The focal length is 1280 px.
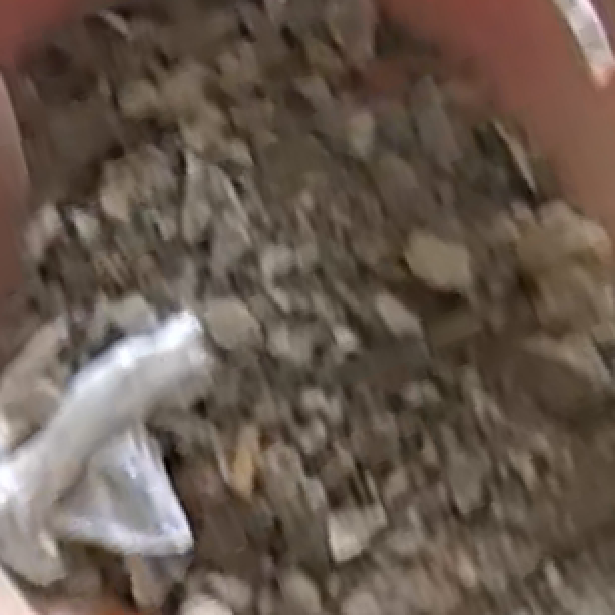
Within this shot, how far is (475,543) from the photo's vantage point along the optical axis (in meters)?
0.59

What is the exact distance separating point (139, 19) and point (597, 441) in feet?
1.07

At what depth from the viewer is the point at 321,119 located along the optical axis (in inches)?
24.71

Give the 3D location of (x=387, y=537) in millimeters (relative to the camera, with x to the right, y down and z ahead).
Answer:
(36, 102, 585)

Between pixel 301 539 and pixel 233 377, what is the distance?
3.03 inches

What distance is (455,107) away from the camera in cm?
65.6

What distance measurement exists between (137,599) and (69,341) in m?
0.12

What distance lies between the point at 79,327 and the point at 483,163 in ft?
0.72

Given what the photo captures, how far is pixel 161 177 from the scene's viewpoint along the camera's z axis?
0.61 metres

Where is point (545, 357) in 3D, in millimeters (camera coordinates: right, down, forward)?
(110, 23, 596)

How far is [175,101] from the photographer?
2.086 feet

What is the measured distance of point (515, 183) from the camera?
648mm

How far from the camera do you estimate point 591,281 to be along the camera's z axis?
24.00 inches

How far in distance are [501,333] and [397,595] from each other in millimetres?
133

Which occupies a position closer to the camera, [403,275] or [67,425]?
[67,425]

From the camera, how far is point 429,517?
1.952 feet

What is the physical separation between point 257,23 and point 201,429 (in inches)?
8.52

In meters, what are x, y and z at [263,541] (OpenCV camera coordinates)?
(-0.019, 0.100, 0.568)

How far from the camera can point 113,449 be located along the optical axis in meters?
0.56
